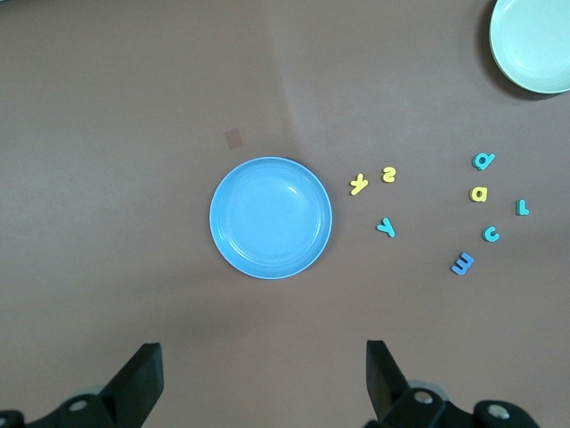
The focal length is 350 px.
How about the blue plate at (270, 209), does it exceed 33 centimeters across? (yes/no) No
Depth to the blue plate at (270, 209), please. Looks like 57.3 centimeters.
